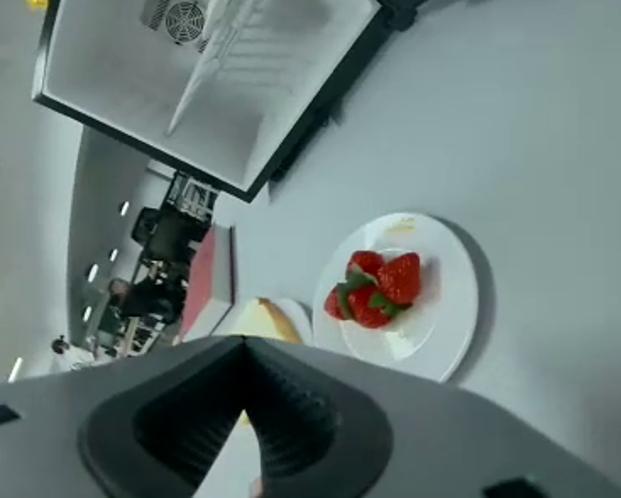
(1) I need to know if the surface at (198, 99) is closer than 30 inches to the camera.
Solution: yes
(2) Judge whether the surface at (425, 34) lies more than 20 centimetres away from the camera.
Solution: yes
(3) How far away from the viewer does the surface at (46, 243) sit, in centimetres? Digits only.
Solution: 262.6
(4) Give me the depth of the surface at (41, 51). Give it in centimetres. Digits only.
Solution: 18.3
